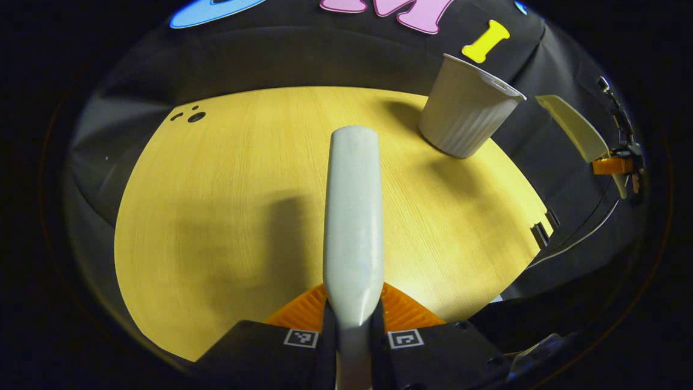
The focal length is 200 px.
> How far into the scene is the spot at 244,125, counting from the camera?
0.376 m
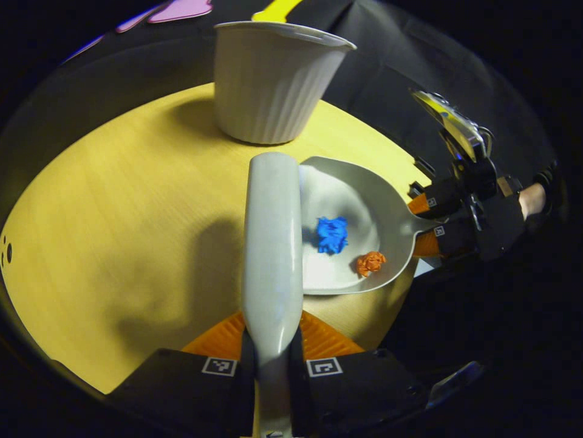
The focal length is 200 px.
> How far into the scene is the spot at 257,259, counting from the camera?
0.112 m
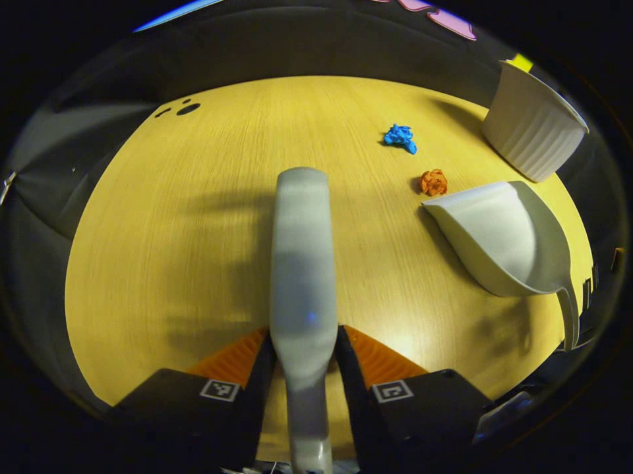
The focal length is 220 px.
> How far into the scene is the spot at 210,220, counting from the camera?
0.186 m
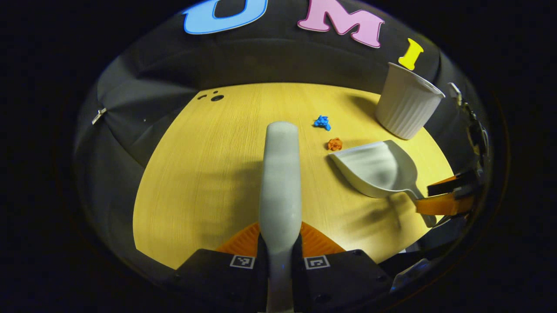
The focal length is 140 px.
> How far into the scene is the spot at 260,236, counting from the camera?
0.104 m
